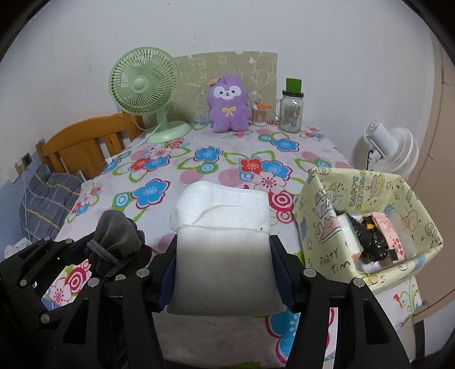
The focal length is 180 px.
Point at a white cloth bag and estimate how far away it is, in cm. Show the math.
Location: (222, 244)
Endpoints: (176, 247), (270, 250)
Size in the image = √((270 - 176)² + (250 - 247)²) = 94 px
Actual size ≈ 5.5 cm
Depth = focal length × actual size / size in the image = 180 × 5.5 / 94 = 10.5 cm
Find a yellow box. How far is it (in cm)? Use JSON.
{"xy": [333, 227], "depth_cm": 13.5}
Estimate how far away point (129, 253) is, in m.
0.110
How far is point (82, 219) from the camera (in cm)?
28.4
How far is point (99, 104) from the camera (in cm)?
57.0
